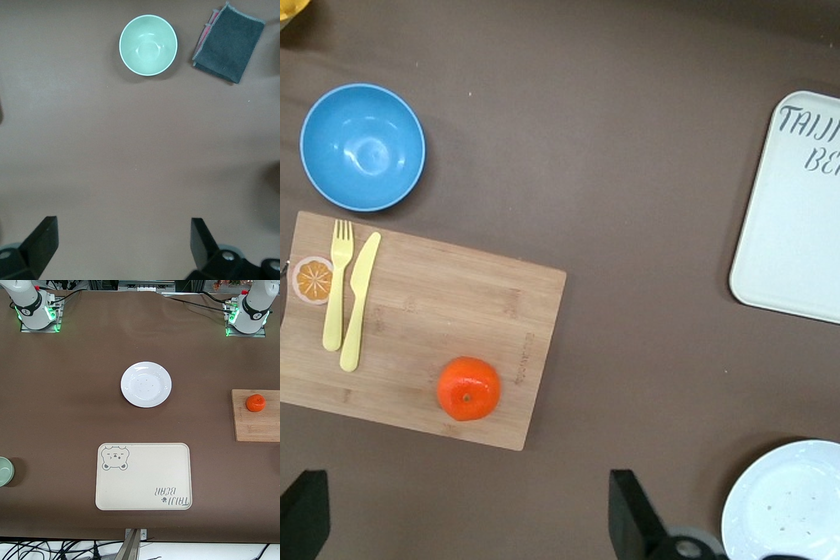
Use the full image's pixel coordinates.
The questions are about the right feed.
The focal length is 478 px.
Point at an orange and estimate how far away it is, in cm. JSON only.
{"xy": [466, 389], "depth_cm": 53.9}
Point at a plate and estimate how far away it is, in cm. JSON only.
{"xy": [803, 509], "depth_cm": 64.7}
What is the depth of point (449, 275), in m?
0.579
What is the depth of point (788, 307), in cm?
61.1
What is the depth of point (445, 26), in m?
0.548
